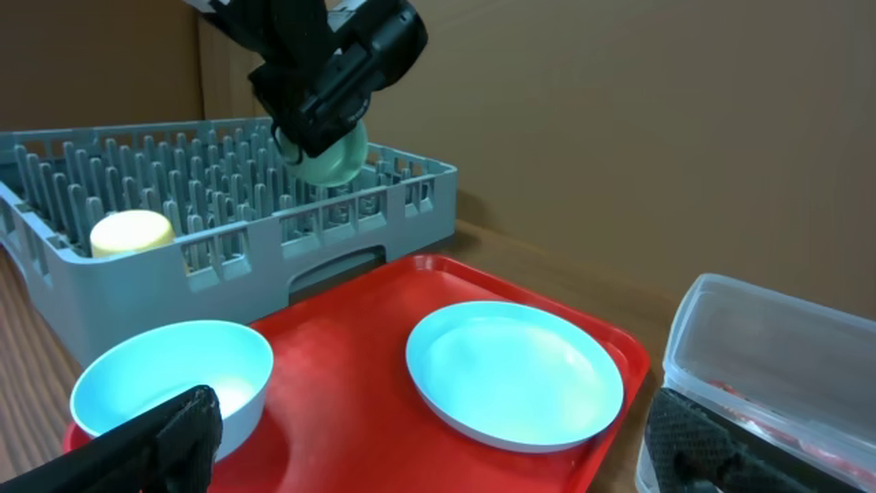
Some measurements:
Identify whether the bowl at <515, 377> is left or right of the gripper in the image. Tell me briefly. Right!
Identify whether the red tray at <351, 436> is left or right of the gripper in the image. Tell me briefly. Left!
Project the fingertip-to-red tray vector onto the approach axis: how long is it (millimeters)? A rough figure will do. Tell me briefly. Approx. 160 millimetres.
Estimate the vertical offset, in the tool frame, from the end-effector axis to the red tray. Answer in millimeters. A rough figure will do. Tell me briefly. Should be 186 millimetres down.
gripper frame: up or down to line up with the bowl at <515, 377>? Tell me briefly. Go down.
